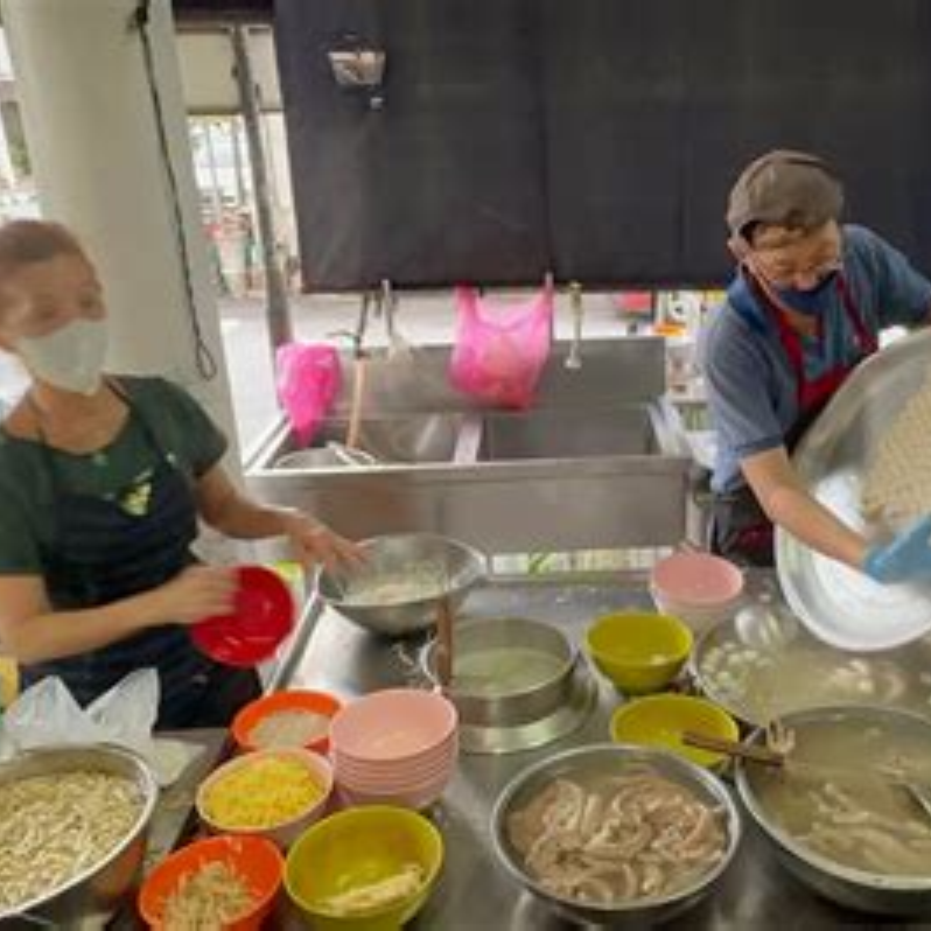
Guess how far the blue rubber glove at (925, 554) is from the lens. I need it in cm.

162.4 centimetres

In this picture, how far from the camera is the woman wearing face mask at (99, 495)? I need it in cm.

186.0 centimetres

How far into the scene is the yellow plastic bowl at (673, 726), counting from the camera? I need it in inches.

69.9 inches

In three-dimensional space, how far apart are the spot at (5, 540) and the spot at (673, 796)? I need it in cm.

112.4 centimetres

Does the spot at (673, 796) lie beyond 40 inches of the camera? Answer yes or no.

Yes

